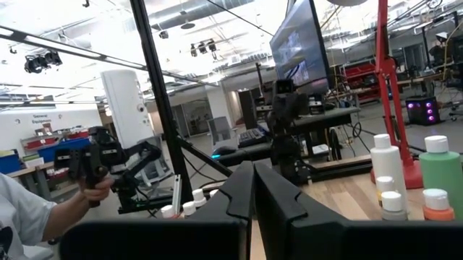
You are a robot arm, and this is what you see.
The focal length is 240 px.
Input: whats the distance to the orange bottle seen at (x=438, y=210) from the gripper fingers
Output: My estimate: 14.6 inches.
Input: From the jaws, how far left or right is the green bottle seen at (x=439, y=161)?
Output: Probably 12.1 inches right.
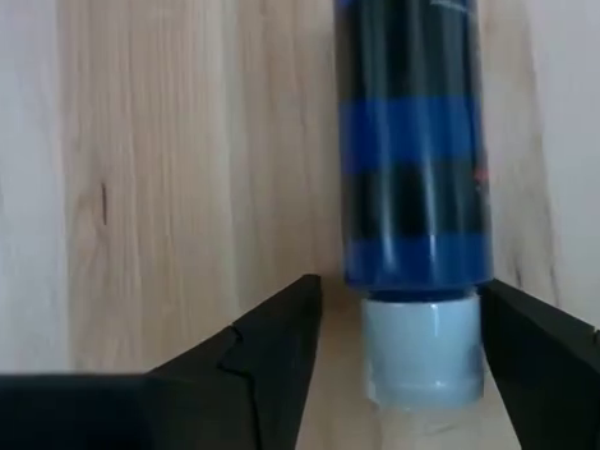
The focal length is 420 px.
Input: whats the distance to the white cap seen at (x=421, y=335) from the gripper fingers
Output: My estimate: 1.0 inches.
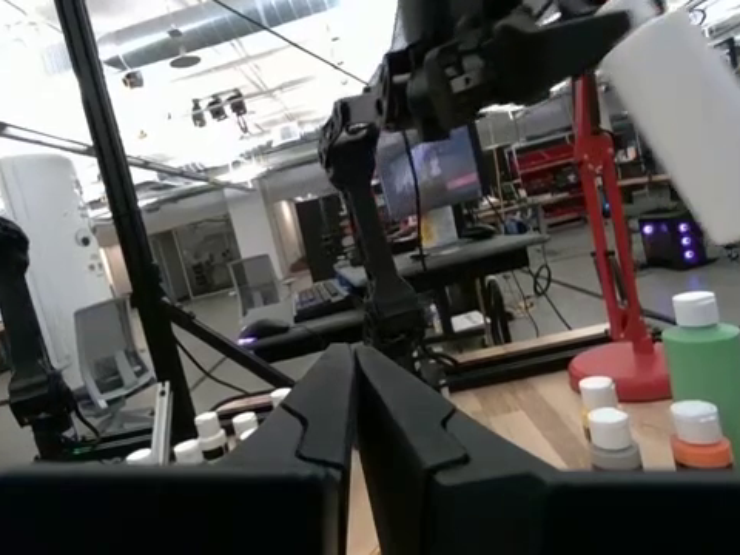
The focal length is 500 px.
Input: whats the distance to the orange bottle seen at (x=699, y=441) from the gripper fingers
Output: My estimate: 14.4 inches.
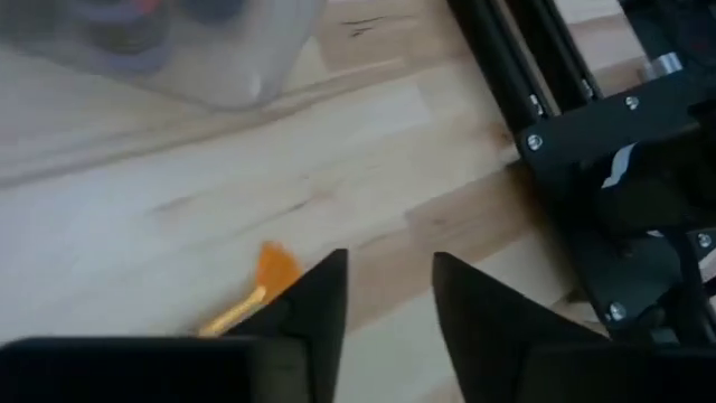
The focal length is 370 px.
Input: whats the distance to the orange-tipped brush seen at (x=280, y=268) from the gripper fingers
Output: My estimate: 3.2 inches.
